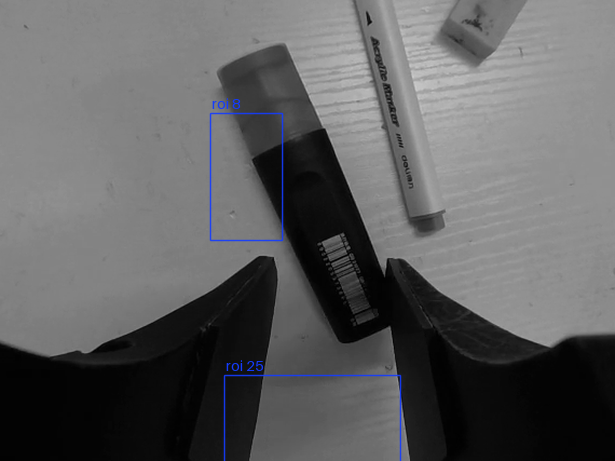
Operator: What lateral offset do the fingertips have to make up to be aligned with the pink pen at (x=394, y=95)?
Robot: The left/right displacement of the pink pen at (x=394, y=95) relative to the tool tip is 2.3 cm right.
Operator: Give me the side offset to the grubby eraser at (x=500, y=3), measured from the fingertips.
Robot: Centering the tool tip on the grubby eraser at (x=500, y=3) calls for a sideways translation of 6.0 cm right.
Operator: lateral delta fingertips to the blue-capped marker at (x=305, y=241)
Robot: The horizontal offset in the image from the tool tip to the blue-capped marker at (x=305, y=241) is 0.8 cm left.
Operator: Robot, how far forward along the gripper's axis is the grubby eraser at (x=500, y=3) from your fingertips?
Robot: The forward offset of the grubby eraser at (x=500, y=3) from the gripper's fingertips along the tool axis is 6.9 cm.
